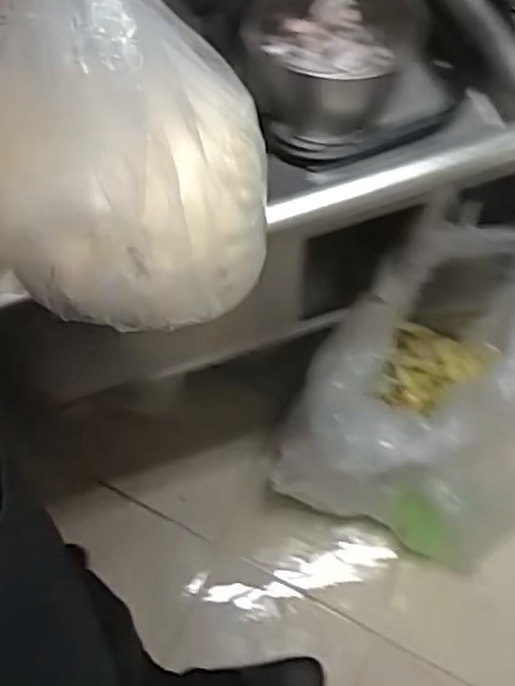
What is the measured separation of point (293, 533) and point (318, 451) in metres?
0.351

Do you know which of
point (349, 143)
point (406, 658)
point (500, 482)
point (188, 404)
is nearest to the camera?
point (349, 143)

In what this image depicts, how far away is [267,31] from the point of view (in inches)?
27.03

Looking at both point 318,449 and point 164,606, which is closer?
point 318,449

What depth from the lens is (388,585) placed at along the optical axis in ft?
4.215

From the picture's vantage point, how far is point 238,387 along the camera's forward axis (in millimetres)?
1346

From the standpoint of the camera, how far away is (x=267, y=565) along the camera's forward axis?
50.84 inches

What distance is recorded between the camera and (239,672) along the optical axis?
1.208m

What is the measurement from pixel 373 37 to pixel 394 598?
97.2cm

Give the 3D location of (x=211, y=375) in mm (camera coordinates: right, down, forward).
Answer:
(-92, 59, 1352)

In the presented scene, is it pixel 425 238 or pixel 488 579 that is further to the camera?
pixel 488 579

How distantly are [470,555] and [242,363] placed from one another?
50.4cm

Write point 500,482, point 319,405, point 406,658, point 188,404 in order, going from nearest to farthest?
point 319,405 < point 500,482 < point 406,658 < point 188,404

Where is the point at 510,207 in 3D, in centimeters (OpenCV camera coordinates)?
(31.4, -17.1, 84.1)

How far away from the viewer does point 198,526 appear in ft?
4.345

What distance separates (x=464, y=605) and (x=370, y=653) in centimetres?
18.1

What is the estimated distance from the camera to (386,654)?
1.233m

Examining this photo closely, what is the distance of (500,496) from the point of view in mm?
1111

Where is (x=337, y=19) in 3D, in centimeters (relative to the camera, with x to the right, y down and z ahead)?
(7.9, -31.5, 62.4)

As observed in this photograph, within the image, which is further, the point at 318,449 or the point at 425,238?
the point at 318,449

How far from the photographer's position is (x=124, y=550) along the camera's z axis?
4.291 feet

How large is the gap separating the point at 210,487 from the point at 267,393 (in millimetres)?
207

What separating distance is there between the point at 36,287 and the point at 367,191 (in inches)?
13.35
